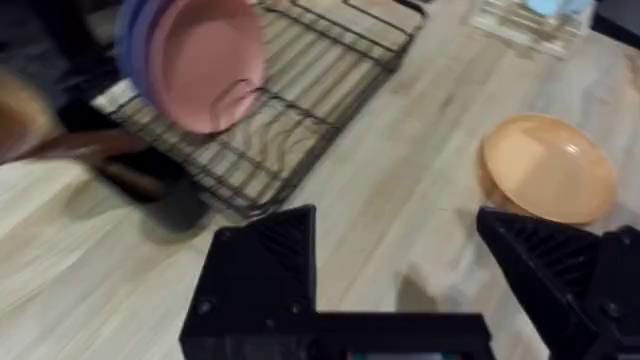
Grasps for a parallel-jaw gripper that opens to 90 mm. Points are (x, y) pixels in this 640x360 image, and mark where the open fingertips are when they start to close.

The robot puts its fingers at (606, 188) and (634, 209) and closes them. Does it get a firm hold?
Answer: No

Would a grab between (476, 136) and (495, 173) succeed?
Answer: No

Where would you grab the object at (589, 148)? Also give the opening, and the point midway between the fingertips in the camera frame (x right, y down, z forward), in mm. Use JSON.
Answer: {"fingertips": [[578, 172], [620, 180]], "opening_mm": 58, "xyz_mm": [396, -10, 510]}

